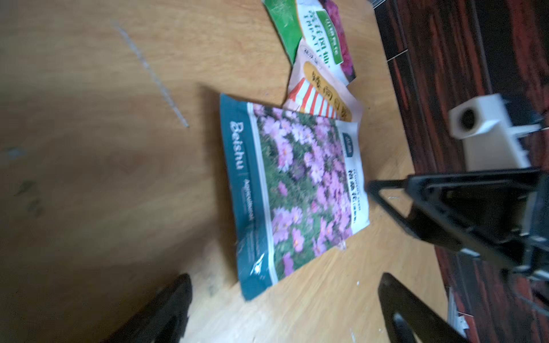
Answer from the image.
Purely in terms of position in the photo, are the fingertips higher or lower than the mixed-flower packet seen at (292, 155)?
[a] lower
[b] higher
a
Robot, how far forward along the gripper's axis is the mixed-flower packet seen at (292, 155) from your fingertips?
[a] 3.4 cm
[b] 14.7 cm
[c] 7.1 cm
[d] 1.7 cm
c
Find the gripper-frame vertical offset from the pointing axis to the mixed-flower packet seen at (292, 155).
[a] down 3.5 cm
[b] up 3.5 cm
b
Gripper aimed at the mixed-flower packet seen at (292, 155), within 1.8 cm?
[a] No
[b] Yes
a
